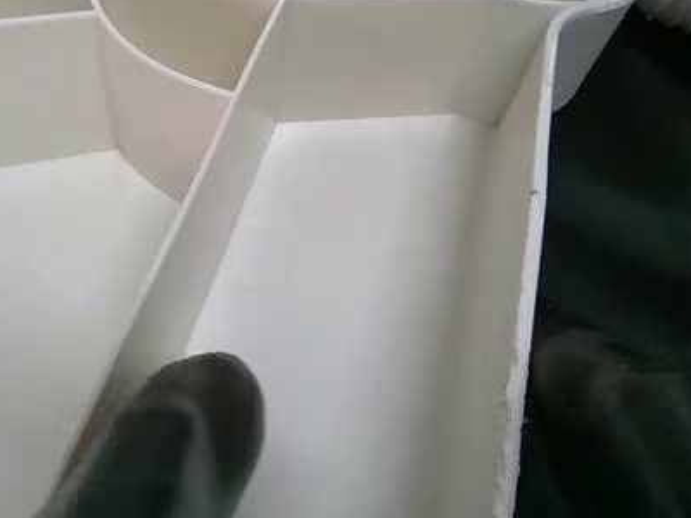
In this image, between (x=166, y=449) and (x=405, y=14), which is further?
(x=405, y=14)

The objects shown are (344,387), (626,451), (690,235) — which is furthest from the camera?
(690,235)

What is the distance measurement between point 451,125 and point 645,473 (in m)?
0.122

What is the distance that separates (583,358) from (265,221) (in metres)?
0.087

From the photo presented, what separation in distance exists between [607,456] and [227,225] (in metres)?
0.097

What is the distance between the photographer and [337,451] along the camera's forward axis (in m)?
0.123

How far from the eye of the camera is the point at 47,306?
0.464ft

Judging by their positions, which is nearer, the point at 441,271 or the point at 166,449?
the point at 166,449

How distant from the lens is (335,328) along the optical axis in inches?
5.46

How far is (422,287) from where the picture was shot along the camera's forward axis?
144mm

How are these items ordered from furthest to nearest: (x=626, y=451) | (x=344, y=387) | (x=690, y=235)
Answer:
1. (x=690, y=235)
2. (x=344, y=387)
3. (x=626, y=451)

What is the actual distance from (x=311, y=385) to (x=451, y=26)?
0.088 meters

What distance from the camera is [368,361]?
0.134m

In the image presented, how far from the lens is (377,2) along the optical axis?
0.156 meters

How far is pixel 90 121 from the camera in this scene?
0.161m

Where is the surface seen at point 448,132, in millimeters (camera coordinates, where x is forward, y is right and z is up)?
(174, 25, 31)

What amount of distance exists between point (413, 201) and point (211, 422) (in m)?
0.091

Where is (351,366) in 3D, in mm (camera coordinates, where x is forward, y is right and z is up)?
(134, 1, -21)

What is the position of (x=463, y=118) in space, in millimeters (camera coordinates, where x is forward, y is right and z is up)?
(177, 30, 35)

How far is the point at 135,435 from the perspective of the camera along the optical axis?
0.073 m

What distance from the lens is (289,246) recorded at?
0.151m

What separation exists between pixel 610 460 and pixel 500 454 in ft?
0.064
